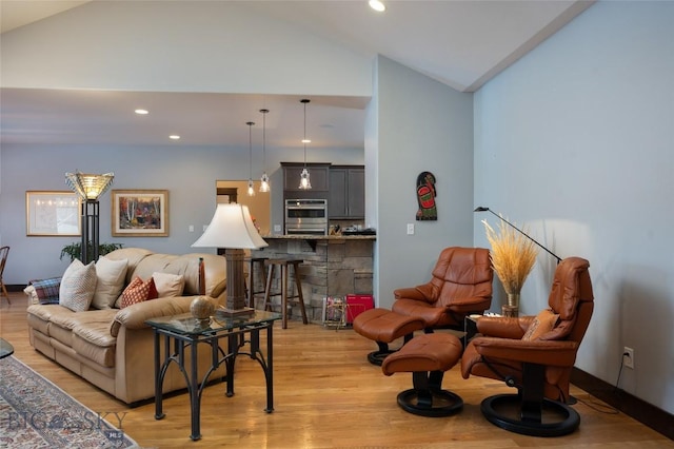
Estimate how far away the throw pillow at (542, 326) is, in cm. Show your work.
Edge pixels: (550, 309), (527, 341)
True size ≈ 24.0 cm
Apparent size = √((550 − 527)² + (341 − 309)²) = 39 px
Focal length ≈ 470 px
Distance = focal length × true size ÷ apparent size = 470 × 24.0 ÷ 39 = 289.2 cm
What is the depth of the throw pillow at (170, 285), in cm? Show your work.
Edge pixels: (153, 282), (185, 282)
True size ≈ 25.9 cm
Apparent size = 185 − 153 = 32 px
Distance = focal length × true size ÷ apparent size = 470 × 25.9 ÷ 32 = 380.4 cm
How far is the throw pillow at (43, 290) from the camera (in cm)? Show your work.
Edge pixels: (28, 284), (60, 284)
True size ≈ 29.2 cm
Apparent size = 60 − 28 = 32 px
Distance = focal length × true size ÷ apparent size = 470 × 29.2 ÷ 32 = 428.9 cm
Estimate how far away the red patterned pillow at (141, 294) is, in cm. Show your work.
Edge pixels: (119, 305), (158, 293)
True size ≈ 33.7 cm
Apparent size = √((158 − 119)² + (305 − 293)²) = 41 px
Distance = focal length × true size ÷ apparent size = 470 × 33.7 ÷ 41 = 386.3 cm
